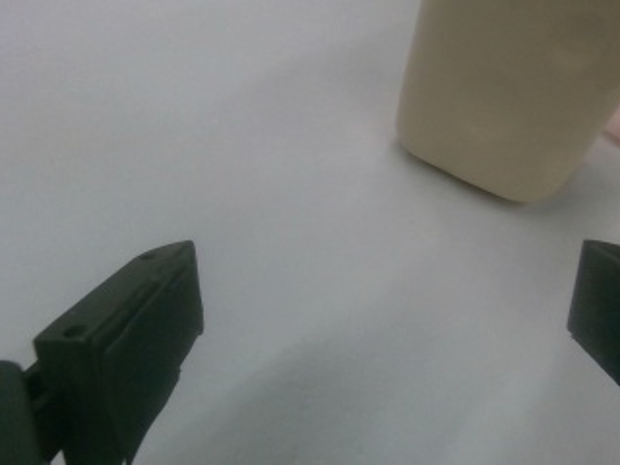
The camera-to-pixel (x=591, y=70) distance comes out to 5.0 inches.
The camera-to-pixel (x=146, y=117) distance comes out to 8.3 inches.
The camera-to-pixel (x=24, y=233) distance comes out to 6.5 inches.
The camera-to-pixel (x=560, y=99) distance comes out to 5.4 inches.
